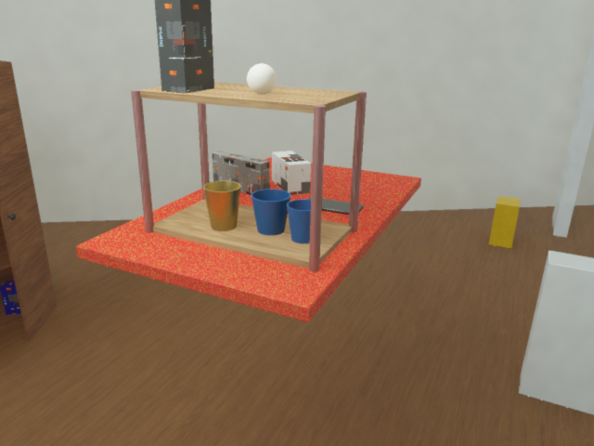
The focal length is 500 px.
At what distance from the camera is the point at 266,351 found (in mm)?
2257

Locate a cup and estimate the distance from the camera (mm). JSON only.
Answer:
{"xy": [223, 204], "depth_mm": 1050}

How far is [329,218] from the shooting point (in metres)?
1.203

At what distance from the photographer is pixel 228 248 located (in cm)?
102.4

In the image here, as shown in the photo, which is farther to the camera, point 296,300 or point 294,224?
point 294,224

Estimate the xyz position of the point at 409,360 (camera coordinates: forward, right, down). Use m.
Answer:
(2.226, 0.504, 0.611)

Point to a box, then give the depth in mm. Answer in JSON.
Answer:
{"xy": [241, 171], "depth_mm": 1352}

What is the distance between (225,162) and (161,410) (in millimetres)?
1079

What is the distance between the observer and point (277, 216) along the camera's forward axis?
1.043 metres

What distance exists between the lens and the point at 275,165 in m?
1.445

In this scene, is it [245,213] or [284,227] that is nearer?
[284,227]

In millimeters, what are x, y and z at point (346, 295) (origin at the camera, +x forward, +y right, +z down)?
(2741, 274, 402)

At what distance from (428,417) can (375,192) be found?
1.006m

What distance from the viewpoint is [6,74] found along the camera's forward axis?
6.781ft

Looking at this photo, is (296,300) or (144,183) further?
(144,183)

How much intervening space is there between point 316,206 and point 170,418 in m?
1.337

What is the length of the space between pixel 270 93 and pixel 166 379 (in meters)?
1.499

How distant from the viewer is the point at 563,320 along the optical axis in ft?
6.109

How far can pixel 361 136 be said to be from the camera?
1.044m
